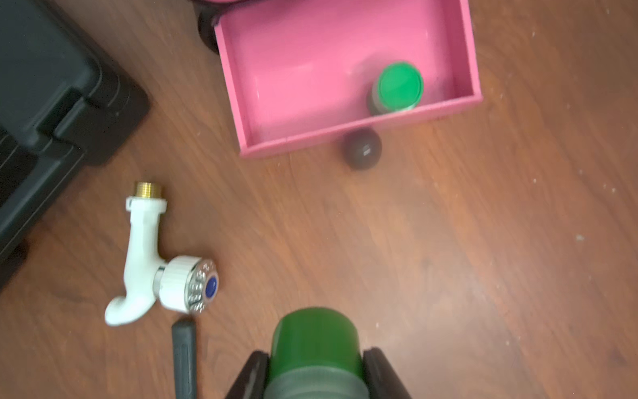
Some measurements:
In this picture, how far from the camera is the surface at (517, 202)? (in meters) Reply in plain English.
The estimated depth of the surface at (517, 202) from the camera is 0.227 m.

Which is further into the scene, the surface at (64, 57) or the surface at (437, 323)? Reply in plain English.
Seen from the camera, of the surface at (64, 57) and the surface at (437, 323) the further one is the surface at (437, 323).

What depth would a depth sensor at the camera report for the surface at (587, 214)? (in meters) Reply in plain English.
The photo places the surface at (587, 214) at a depth of 0.225 m.

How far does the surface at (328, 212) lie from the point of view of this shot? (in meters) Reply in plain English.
From where the picture was taken, the surface at (328, 212) is about 0.230 m away.

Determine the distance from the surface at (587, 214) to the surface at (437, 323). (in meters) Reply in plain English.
The real-world distance between the surface at (587, 214) and the surface at (437, 323) is approximately 0.151 m.

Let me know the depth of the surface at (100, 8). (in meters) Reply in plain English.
The scene depth at the surface at (100, 8) is 0.237 m.

